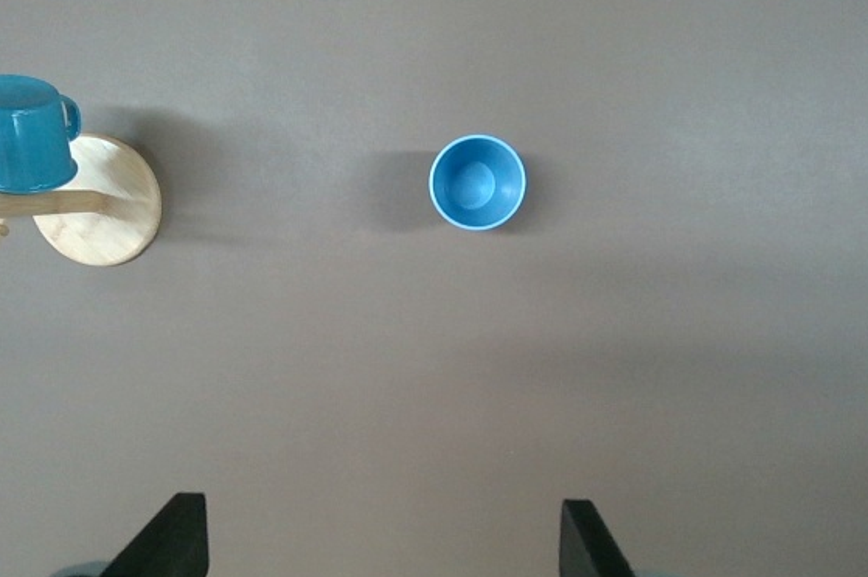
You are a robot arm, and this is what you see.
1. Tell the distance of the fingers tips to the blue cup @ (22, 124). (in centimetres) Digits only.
45
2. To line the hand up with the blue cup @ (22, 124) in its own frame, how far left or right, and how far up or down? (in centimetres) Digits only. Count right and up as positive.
[-29, 17]
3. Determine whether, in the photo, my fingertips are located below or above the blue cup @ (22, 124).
below
